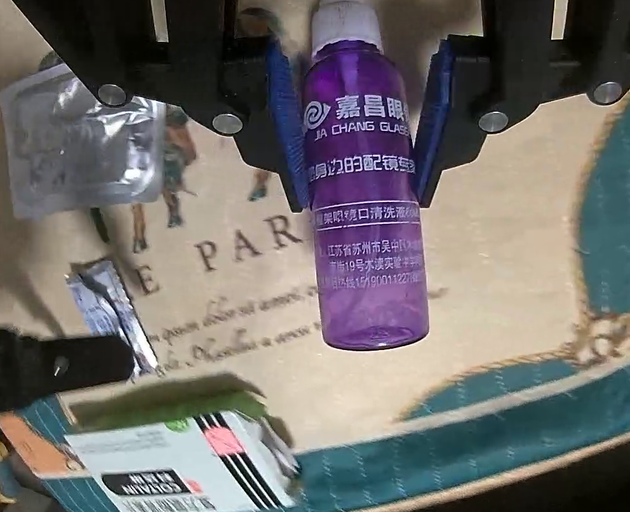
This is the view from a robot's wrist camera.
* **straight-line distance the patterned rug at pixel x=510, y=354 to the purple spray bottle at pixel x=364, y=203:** 11 centimeters.
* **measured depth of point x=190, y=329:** 17 centimeters.
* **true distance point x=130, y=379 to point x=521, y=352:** 20 centimeters.
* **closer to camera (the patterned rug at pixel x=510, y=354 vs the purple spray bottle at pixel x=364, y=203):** The purple spray bottle.
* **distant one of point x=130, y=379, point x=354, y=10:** Point x=130, y=379.
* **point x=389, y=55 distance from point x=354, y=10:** 3 centimeters.
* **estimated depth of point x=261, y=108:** 8 centimeters.
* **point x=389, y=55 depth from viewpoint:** 13 centimeters.
